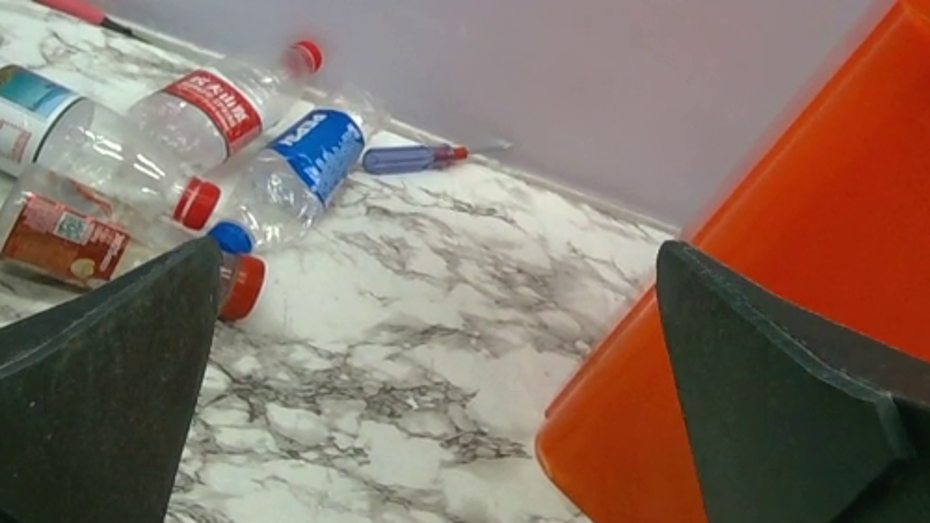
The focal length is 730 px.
Which way, right or left, should the robot turn its wrist to bring the blue label at (x=322, y=146) to the middle of the picture?
Left.

Swinging the camera left or right would put the orange bin at (x=901, y=211) farther from the centre of view. Which is it?
Left.

